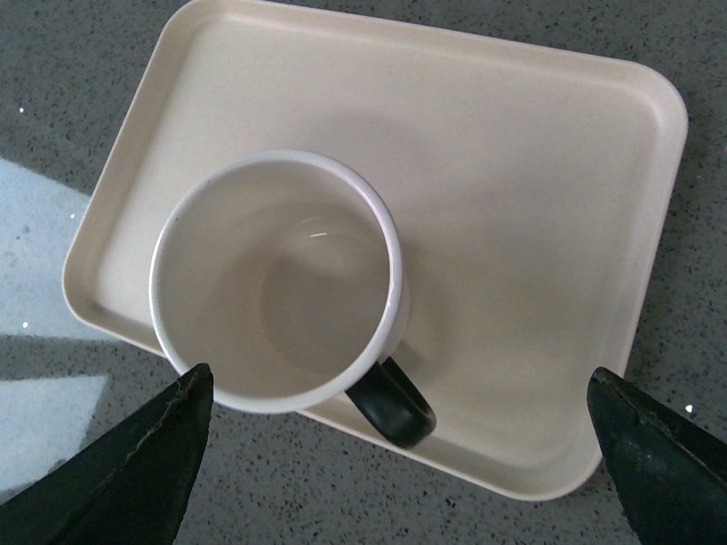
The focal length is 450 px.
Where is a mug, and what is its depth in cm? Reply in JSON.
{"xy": [278, 284], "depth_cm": 24.9}
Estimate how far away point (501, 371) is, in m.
0.221
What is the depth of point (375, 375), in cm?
16.0
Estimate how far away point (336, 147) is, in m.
0.262
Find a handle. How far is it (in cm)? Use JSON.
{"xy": [384, 394], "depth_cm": 16.0}
